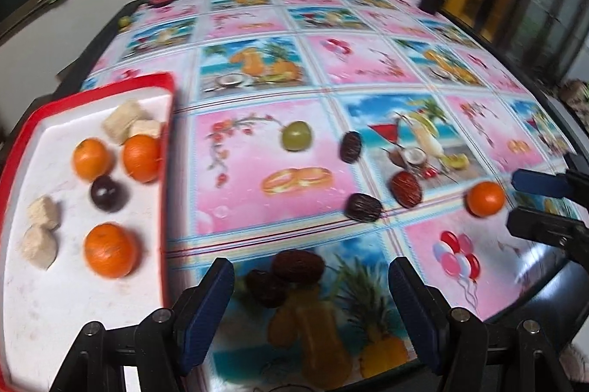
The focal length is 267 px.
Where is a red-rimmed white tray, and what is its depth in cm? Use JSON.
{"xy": [109, 90], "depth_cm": 21.1}
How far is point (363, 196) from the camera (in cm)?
18.3
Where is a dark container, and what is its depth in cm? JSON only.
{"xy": [432, 1], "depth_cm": 49.8}
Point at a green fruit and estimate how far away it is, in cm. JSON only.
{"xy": [297, 136], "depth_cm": 20.7}
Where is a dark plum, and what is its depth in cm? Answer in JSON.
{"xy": [109, 193], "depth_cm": 15.3}
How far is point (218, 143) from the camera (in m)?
0.22
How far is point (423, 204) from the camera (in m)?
0.20
